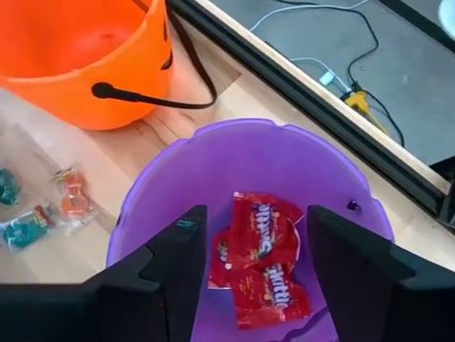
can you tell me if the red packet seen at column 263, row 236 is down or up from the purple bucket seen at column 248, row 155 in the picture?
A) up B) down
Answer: B)
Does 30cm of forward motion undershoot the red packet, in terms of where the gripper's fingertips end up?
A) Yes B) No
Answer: B)
